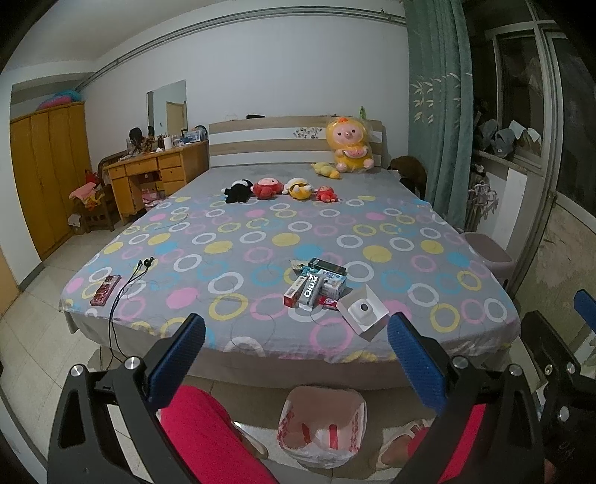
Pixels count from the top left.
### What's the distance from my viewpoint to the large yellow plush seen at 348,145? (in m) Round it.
Looks like 1.80 m.

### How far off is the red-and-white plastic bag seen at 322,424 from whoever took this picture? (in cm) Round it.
Its depth is about 64 cm.

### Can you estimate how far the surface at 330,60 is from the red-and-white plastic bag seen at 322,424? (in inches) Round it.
Around 107 in.

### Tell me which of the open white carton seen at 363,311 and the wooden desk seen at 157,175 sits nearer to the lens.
I'd say the open white carton.

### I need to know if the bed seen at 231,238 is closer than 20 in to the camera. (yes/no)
No.

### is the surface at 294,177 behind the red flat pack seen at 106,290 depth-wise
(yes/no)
Yes.

